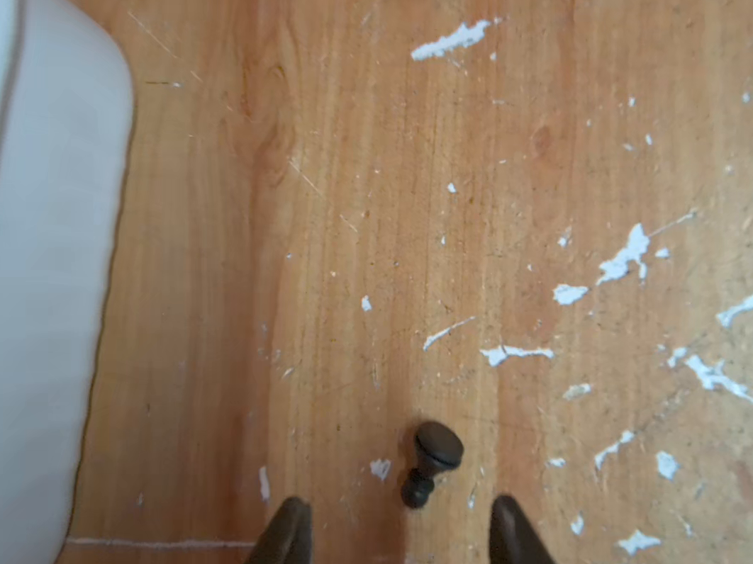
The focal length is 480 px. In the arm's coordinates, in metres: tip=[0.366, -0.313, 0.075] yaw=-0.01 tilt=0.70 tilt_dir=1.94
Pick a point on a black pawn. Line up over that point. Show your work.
Black pawn: pixel (438, 446)
Spot straight below the gripper: (441, 464)
Error right in the image: about -0.001 m
Error up in the image: about 0.005 m
Image right, in the arm's axes = (cos(yaw), sin(yaw)) = (cos(-0.01), sin(-0.01)) = (1.000, -0.010)
Image up, in the arm's axes = (-sin(yaw), cos(yaw)) = (0.010, 1.000)
Move = error right * image right + error up * image up = -0.001 * (1.000, -0.010) + 0.005 * (0.010, 1.000) = (-0.001, 0.005) m
New position = tip + move = (0.366, -0.313) + (-0.001, 0.005) = (0.365, -0.308) m
Distance to move = sqrt((-0.001)^2 + 0.005^2) = 0.005 m
Lined up before the move (within 0.02 m)? 0.005 < 0.02, so yes
